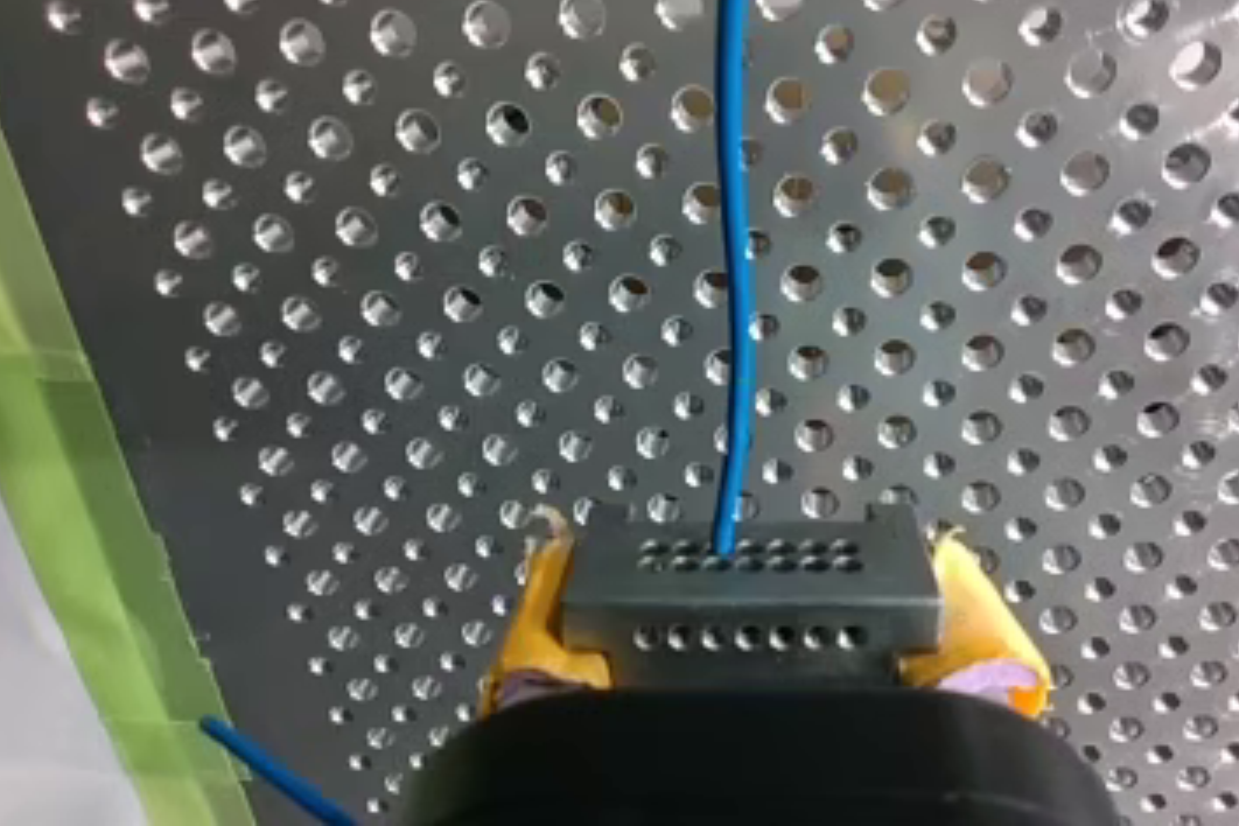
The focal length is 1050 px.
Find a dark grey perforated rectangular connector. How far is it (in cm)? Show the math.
Pixel: (796, 610)
Opposite edges: (564, 598), (935, 594)
Size in pixels = √((935 − 564)² + (598 − 594)²) = 371 px
Actual size ≈ 3.9 cm
Distance from the camera = focal length × actual size ÷ size in pixels = 1050 × 3.9 ÷ 371 = 11.0 cm
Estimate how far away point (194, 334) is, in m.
0.26
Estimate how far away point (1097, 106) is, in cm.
21.4
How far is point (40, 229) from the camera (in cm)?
24.7
